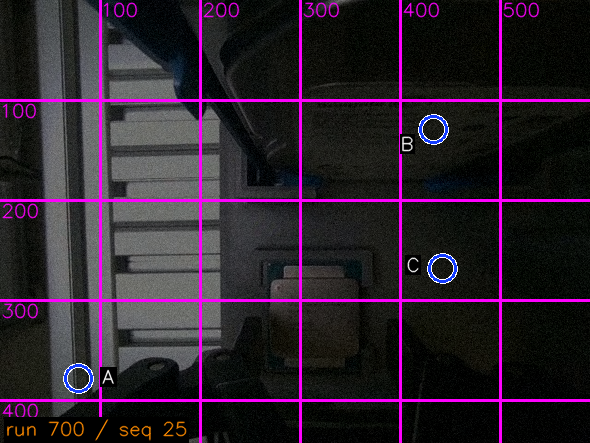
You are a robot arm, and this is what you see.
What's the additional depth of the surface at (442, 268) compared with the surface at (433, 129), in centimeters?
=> 9
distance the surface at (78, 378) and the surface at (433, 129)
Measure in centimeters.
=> 21
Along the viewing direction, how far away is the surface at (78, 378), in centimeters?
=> 19
